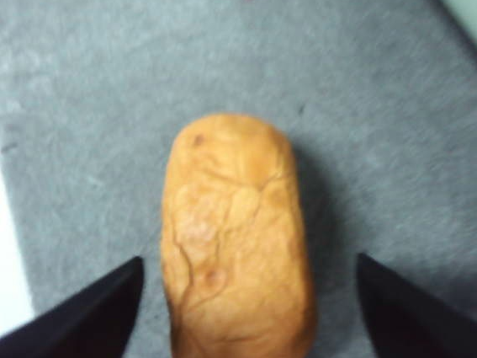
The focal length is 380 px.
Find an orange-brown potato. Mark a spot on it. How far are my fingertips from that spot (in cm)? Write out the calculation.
Where the fingertips would meet: pixel (251, 267), depth ≈ 12.3 cm
Orange-brown potato: pixel (238, 279), depth ≈ 10.5 cm
Forward = object depth - fingertip depth = 10.5 - 12.3 = -1.8 cm
Right of the fingertips ≈ -0.4 cm
Down from the fingertips ≈ -0.1 cm
Total distance = √(forward² + right² + down²) = √((-1.8)² + (-0.4)² + (-0.1)²) = 1.8 cm
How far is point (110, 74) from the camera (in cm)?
18.9
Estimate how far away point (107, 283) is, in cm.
10.1
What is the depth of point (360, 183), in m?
0.154
